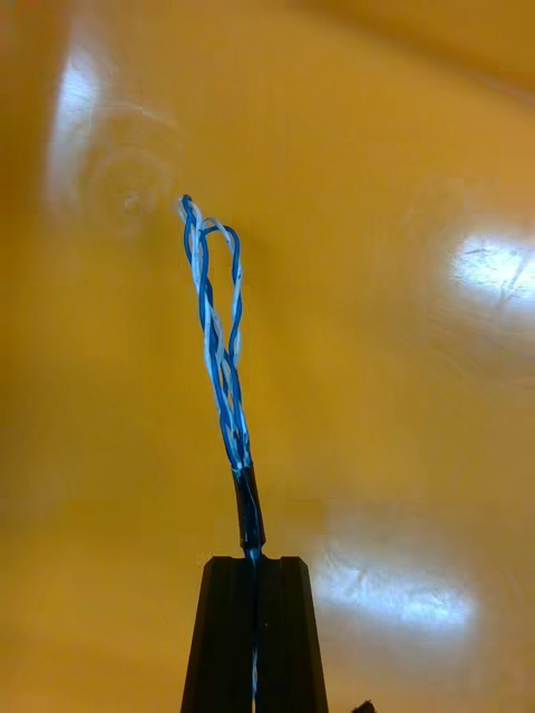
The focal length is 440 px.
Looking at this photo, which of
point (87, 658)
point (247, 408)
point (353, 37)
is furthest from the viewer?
point (87, 658)

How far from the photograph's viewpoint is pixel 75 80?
4.19 inches

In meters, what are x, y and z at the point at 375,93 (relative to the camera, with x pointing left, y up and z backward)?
(-0.029, 0.065, -0.108)

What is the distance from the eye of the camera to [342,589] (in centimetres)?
15.4

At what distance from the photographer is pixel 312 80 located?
0.352ft

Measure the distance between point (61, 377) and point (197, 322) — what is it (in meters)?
0.044

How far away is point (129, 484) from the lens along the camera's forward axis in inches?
5.50

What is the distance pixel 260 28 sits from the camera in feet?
0.341

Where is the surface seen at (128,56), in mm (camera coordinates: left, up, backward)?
(31, 73, -105)

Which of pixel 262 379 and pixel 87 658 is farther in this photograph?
pixel 87 658

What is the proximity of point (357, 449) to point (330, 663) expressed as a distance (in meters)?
0.092

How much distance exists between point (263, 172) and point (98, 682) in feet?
0.628

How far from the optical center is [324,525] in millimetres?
145

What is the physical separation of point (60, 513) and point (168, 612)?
0.054 meters

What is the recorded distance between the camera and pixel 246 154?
0.366ft

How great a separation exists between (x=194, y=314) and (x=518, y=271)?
0.297ft

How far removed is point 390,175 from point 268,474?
0.093 meters

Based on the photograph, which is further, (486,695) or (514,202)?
(486,695)

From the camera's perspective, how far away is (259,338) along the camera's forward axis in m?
0.126

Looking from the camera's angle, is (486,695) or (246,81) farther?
(486,695)

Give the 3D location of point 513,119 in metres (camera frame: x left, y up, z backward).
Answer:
(-0.065, 0.060, -0.110)

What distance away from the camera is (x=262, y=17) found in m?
0.103

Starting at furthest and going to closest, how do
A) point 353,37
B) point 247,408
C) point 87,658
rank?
point 87,658
point 247,408
point 353,37
